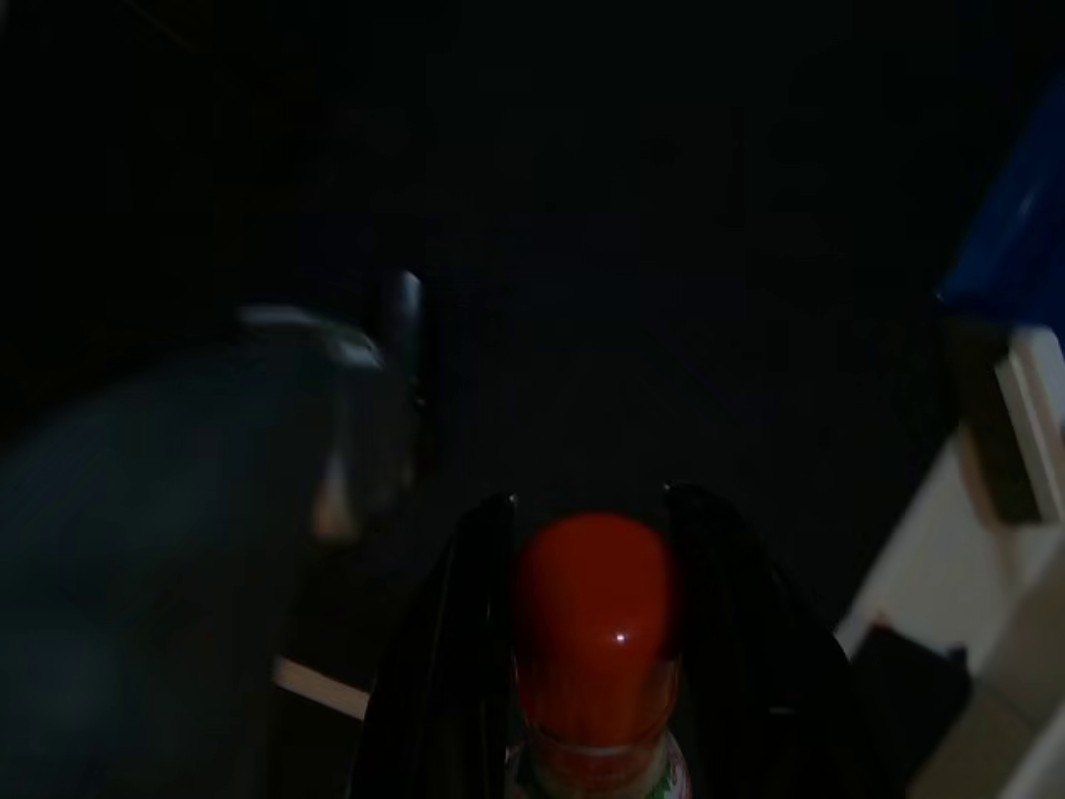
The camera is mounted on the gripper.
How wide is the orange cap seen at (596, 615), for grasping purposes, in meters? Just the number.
0.020

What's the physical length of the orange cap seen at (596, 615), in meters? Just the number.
0.031

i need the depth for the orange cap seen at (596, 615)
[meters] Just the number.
0.081

